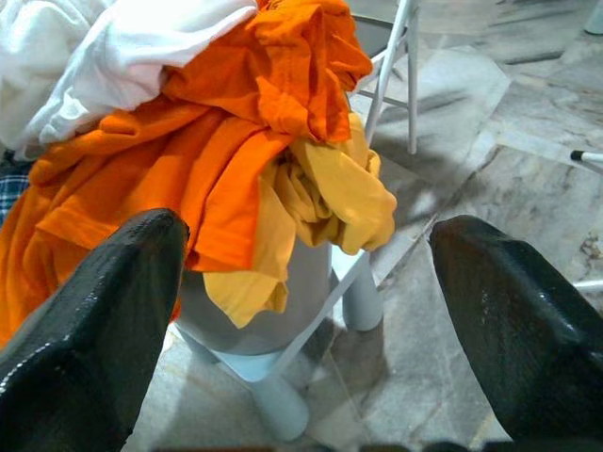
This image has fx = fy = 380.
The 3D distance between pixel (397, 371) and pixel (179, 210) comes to 66 cm.
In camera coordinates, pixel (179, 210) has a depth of 26 cm.
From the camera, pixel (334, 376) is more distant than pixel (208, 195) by 53 cm.
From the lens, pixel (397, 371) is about 77 cm away.
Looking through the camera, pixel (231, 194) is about 25 cm away.
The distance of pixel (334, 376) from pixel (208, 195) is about 64 cm.
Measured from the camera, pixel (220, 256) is 25 cm away.
